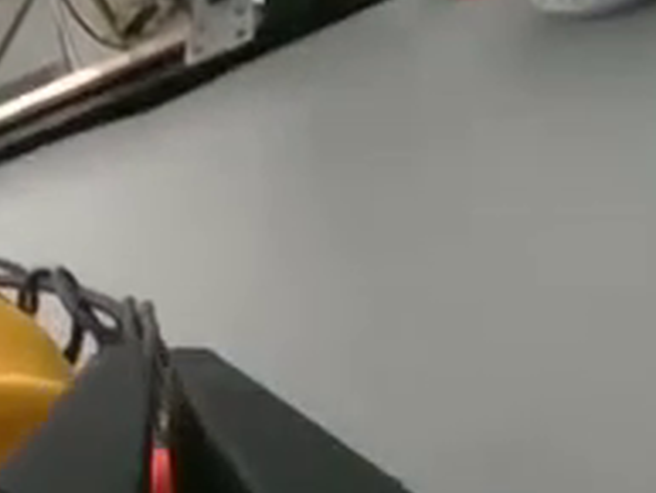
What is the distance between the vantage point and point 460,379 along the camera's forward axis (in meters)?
0.33

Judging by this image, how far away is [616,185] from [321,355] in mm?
107

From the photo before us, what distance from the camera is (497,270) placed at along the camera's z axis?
0.36 meters

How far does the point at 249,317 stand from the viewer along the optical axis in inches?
15.46

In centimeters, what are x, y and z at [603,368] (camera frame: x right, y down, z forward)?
(6.9, 3.2, 31.5)

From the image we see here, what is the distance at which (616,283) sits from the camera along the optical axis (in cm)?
33.9

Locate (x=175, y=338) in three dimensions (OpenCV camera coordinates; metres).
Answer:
(-0.056, 0.033, 0.401)

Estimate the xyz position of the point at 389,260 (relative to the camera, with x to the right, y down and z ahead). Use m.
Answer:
(0.018, 0.004, 0.389)

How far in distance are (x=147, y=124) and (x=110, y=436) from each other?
49.3cm

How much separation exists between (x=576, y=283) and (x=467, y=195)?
0.07m

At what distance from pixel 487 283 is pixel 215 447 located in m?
0.28

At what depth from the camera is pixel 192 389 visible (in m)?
0.09

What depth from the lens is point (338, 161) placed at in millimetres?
455

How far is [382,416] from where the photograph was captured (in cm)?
32.9

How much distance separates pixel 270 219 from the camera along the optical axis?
0.44 meters

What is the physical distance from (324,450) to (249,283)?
0.33 m

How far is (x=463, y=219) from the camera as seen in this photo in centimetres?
39.3
